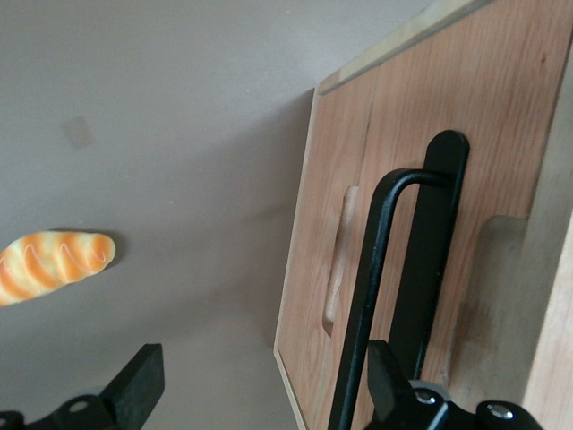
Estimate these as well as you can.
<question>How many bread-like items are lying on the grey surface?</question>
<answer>There is one bread-like item on the grey surface.</answer>
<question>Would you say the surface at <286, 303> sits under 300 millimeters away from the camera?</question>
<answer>Nope.</answer>
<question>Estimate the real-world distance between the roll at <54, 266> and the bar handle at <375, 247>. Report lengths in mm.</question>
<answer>321</answer>
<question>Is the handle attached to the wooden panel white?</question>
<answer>No, the handle is black.</answer>
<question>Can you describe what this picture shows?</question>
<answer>A wooden box or cabinet with a black handle stands on a grey surface near a striped bread-like item, with black gripper fingers at the bottom edge.</answer>
